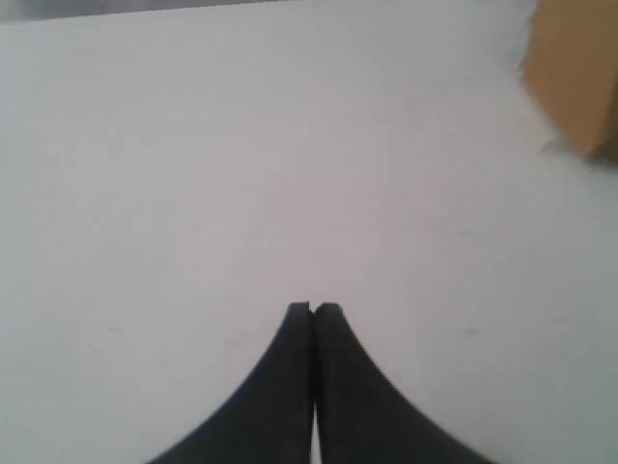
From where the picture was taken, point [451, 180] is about 349 mm away.
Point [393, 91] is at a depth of 459 mm.
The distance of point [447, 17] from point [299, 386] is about 600 mm.
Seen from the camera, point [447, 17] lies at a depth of 589 mm.
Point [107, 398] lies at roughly 249 mm from the camera.
